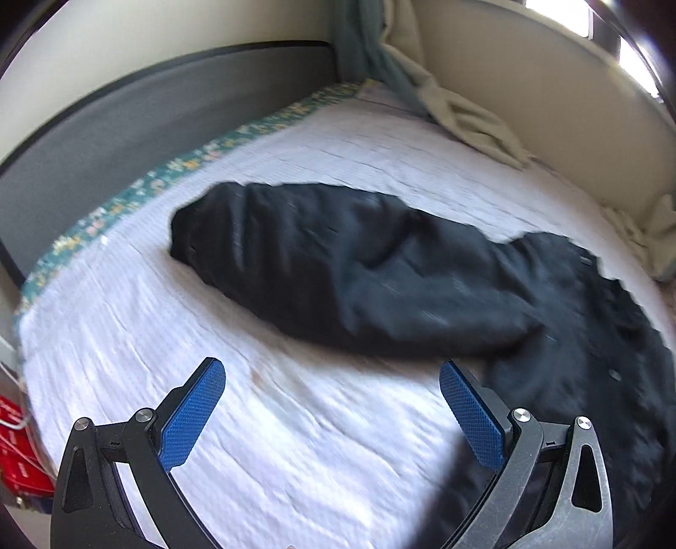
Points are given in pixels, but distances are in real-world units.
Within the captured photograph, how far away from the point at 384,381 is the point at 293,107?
0.756 meters

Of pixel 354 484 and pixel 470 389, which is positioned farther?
pixel 354 484

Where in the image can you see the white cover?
(275, 444)

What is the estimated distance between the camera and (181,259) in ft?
0.878

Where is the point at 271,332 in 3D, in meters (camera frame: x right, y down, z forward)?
(-0.052, 0.041, 0.224)

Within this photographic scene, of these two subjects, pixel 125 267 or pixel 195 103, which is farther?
pixel 195 103

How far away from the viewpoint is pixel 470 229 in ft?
0.827

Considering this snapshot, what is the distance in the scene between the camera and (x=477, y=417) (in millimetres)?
73

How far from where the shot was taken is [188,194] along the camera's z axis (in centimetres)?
37.4

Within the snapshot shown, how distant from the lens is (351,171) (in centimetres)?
42.1

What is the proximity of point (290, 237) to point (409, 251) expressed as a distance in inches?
4.36

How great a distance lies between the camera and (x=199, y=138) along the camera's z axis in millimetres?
466

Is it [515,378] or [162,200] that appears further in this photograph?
[162,200]

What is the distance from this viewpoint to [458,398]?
9.0cm

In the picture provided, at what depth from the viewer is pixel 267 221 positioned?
8.63 inches

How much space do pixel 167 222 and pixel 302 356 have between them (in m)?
0.292

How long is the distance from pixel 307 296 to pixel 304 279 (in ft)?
0.044

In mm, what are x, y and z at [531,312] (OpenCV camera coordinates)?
(199, 25, 199)
